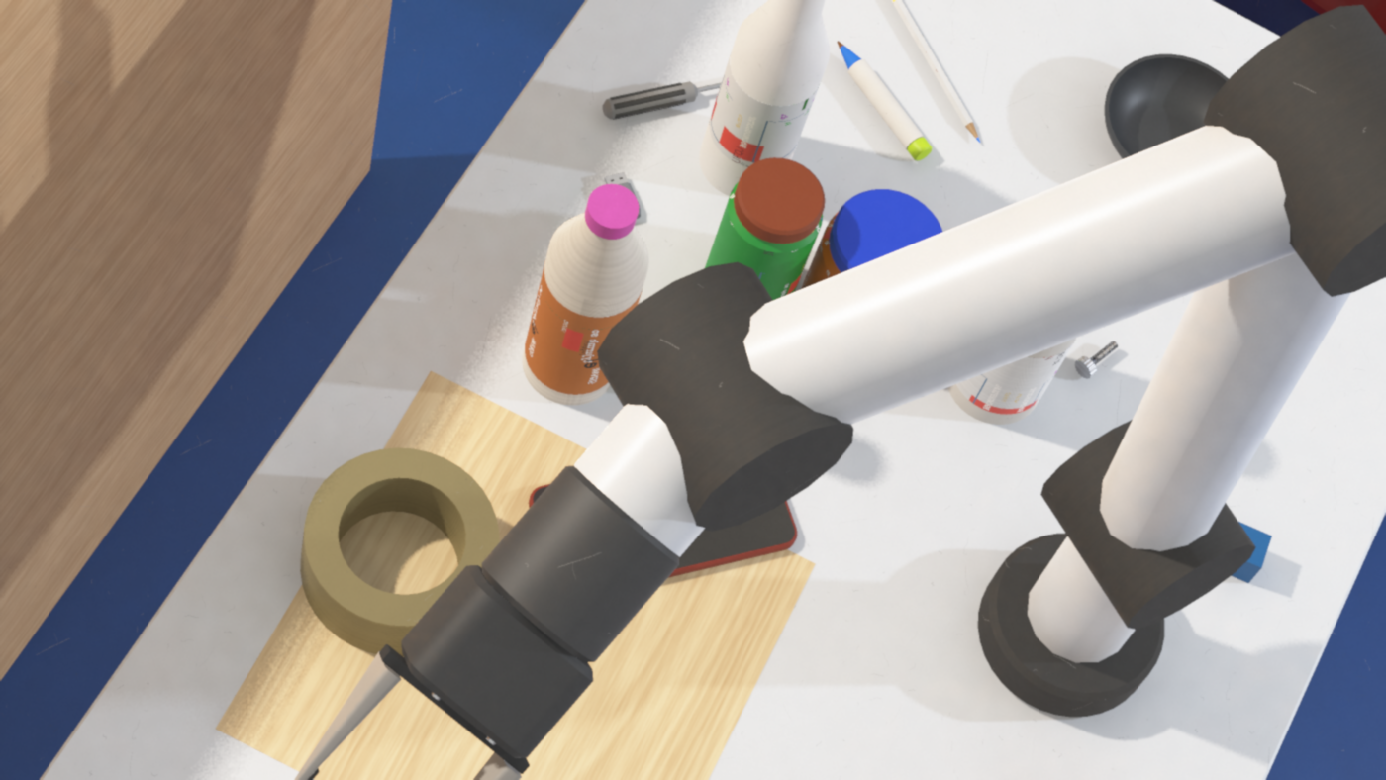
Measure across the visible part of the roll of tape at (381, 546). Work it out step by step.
Actual span ≈ 12.3 cm
Endpoints: (318, 618), (455, 464)
Span in pixels = √((455 − 318)² + (618 − 464)²) = 206 px
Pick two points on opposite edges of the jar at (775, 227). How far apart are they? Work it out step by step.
Actual span ≈ 5.9 cm
Endpoints: (725, 207), (814, 242)
Span in pixels = √((814 − 725)² + (242 − 207)²) = 96 px
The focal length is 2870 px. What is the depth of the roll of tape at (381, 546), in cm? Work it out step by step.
Depth = focal length × actual span ÷ span in pixels = 2870 × 12.3 ÷ 206 = 171.4 cm
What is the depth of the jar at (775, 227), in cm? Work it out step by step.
Depth = focal length × actual span ÷ span in pixels = 2870 × 5.9 ÷ 96 = 176.4 cm
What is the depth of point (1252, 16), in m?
3.117
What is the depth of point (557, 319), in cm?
173.2
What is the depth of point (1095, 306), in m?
1.260
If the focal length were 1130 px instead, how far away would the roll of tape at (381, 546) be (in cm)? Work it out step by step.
Depth = focal length × actual span ÷ span in pixels = 1130 × 12.3 ÷ 206 = 67.5 cm
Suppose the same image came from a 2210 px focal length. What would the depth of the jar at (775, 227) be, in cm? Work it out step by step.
Depth = focal length × actual span ÷ span in pixels = 2210 × 5.9 ÷ 96 = 135.8 cm
